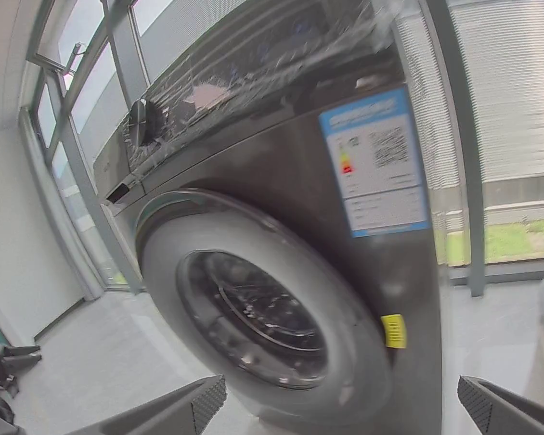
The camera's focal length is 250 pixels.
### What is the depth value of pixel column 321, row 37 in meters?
0.161 metres

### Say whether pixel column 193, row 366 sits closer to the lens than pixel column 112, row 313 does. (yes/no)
Yes

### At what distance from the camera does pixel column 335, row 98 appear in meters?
0.180 metres

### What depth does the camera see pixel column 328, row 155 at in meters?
0.202 metres

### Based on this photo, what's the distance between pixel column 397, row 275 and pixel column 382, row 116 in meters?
0.141 metres

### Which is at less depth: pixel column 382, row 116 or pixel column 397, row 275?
Pixel column 382, row 116

